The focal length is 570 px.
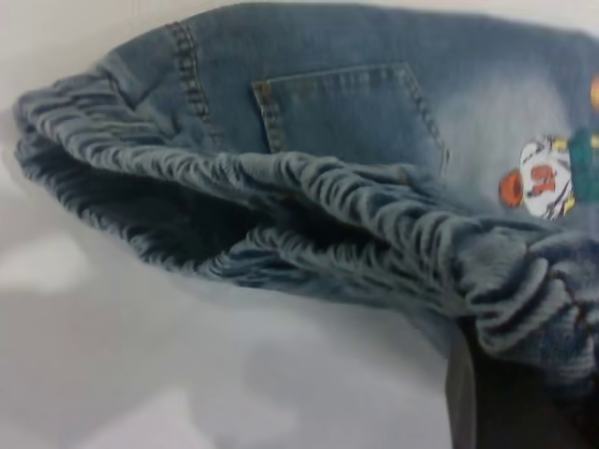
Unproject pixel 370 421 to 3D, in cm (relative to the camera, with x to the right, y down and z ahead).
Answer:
(4.2, 12.5, 37.7)

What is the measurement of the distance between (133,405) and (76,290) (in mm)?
66

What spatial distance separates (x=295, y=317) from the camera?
35.0 centimetres

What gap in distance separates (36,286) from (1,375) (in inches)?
1.68

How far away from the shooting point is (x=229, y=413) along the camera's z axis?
325 millimetres

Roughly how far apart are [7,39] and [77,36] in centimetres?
3.2

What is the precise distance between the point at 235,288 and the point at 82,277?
0.083m

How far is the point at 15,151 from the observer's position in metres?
0.269

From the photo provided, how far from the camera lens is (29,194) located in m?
0.275

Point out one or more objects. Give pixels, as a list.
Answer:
- ruched waistband (309, 201)

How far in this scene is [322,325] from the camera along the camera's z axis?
358mm

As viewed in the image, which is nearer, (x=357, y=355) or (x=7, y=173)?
(x=7, y=173)

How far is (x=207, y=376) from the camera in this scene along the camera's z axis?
0.319 meters

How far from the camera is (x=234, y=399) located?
32.7 centimetres

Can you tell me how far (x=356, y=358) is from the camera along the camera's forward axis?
37.0 centimetres

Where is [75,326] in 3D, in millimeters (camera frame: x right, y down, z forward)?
(-113, 47, 283)
